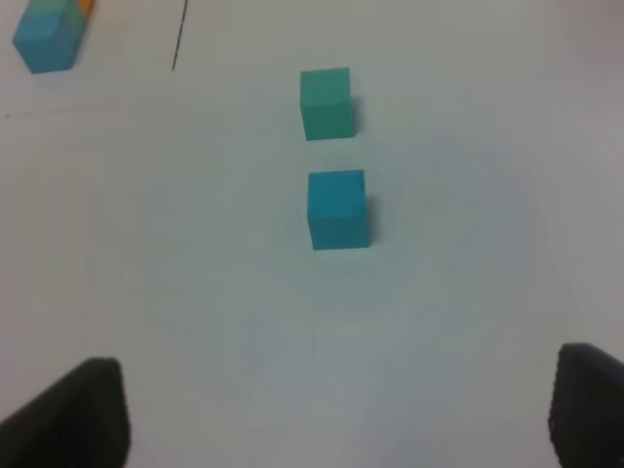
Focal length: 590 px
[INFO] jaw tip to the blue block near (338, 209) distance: 26 cm
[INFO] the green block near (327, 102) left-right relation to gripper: right
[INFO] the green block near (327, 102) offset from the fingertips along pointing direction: 34 cm
